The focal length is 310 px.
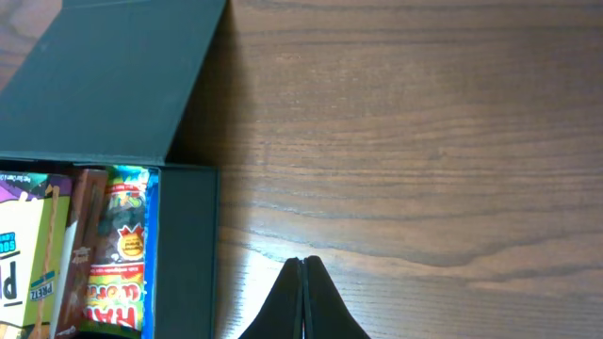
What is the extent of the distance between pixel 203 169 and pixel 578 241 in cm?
28.8

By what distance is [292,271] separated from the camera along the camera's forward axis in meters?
0.08

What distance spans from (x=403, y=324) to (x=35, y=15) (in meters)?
0.49

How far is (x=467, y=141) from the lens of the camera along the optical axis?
23.6 cm

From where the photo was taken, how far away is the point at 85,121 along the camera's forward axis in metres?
0.24

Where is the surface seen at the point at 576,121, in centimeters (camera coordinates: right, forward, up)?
(20.1, 21.9, 3.4)

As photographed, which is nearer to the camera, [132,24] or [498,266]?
[498,266]

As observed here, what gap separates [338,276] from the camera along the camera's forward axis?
258 mm

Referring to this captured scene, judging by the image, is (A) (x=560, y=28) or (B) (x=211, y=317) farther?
(B) (x=211, y=317)

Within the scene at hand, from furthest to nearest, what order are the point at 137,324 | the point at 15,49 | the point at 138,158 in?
the point at 15,49, the point at 137,324, the point at 138,158

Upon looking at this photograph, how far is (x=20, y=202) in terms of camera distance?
23.7 centimetres

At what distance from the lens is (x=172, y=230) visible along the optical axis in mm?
222

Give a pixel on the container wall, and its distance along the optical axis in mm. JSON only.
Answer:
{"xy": [188, 254], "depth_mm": 243}

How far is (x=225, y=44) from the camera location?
11.27 inches

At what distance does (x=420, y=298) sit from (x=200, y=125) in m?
0.24

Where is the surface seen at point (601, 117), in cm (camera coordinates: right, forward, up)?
(21.5, 21.6, 3.6)

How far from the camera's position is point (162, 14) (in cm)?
28.9

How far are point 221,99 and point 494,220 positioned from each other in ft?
0.82
